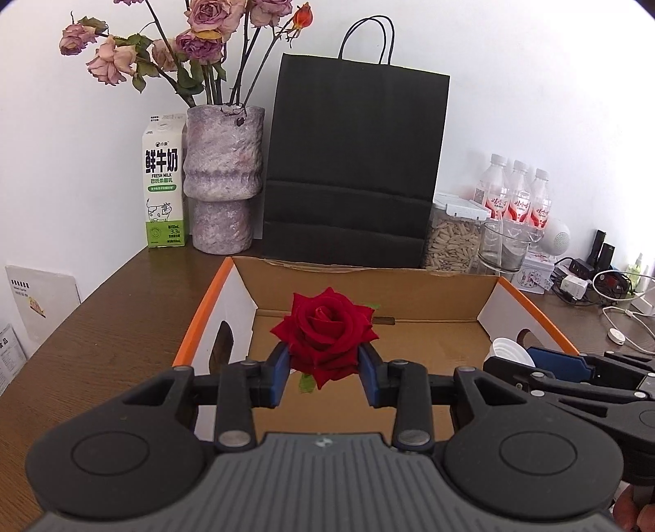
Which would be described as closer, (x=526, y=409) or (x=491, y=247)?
(x=526, y=409)

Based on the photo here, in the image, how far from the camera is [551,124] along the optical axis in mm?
463

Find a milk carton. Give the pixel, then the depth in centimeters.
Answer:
[164,188], 44.6 centimeters

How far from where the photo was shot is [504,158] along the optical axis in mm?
472

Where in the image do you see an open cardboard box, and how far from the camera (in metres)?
(369, 282), 0.334 metres

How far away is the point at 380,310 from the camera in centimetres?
35.4

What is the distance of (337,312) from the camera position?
0.503 feet

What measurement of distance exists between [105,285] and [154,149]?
0.751 feet

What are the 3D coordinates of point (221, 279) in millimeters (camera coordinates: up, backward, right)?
(-5, -268, -94)

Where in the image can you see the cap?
[512,352]

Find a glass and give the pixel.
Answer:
[502, 246]

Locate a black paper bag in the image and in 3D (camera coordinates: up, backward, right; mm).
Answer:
[352,164], at (159, -423, 40)

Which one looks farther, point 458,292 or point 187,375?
point 458,292

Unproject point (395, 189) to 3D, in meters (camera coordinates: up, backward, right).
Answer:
(0.126, -0.434, 0.105)

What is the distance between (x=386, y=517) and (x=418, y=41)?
617mm

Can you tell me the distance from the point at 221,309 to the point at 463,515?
0.788 ft

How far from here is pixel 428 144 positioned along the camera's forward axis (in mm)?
400

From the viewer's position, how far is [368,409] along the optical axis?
0.784ft

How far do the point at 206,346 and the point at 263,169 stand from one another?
34.8cm

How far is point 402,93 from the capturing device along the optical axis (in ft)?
1.232

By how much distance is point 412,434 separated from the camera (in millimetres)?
61

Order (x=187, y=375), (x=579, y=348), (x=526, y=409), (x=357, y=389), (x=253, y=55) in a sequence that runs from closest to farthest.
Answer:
(x=526, y=409) < (x=187, y=375) < (x=357, y=389) < (x=579, y=348) < (x=253, y=55)
